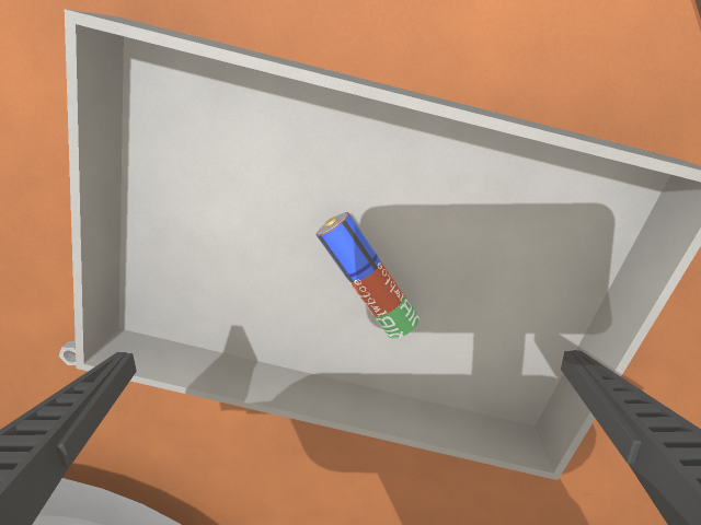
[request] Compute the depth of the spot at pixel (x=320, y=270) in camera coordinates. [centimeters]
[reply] The depth is 17.9 centimeters.
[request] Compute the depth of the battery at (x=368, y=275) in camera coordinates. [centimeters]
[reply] The depth is 16.3 centimeters.
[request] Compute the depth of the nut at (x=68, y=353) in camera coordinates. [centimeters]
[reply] The depth is 20.7 centimeters.
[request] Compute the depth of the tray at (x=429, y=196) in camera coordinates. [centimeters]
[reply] The depth is 16.3 centimeters.
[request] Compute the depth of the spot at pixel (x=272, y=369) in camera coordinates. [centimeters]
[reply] The depth is 19.7 centimeters.
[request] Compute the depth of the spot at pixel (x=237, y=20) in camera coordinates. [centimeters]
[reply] The depth is 14.7 centimeters.
